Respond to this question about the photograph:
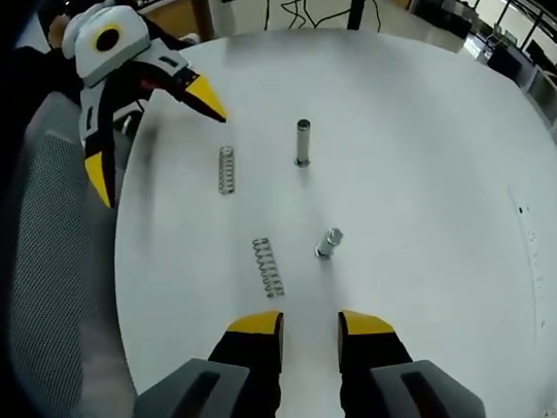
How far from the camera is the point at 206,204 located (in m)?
0.215

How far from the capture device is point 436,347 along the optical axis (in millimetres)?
140

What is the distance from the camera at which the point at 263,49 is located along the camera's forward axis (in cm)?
33.1

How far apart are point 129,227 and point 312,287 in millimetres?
214

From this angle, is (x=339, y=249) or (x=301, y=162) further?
(x=301, y=162)

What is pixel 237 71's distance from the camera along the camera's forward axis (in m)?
0.304

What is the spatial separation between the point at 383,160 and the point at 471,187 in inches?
5.32

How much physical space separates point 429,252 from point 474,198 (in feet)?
0.379

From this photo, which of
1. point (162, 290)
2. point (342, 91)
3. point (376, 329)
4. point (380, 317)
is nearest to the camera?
point (376, 329)

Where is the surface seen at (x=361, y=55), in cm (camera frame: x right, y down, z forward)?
(14.7, -29.5, 31.6)

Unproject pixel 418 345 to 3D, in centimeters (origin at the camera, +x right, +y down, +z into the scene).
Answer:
(12.9, 13.0, 14.5)

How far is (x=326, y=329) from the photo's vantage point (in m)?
0.162

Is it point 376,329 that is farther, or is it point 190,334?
point 190,334

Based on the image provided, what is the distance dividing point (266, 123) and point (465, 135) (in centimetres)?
30.8

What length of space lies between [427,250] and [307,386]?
0.176 meters

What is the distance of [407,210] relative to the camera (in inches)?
7.76

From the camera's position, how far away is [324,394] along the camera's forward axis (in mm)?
138

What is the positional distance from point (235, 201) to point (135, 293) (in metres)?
0.151

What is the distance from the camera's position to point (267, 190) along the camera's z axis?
0.215 m

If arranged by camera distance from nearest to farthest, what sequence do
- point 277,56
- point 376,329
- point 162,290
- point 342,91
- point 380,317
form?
point 376,329, point 380,317, point 162,290, point 342,91, point 277,56

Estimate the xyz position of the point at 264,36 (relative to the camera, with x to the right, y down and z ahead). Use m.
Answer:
(-0.043, -0.369, 0.359)

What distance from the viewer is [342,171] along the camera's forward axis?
0.218 metres

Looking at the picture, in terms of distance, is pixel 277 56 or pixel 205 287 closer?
pixel 205 287
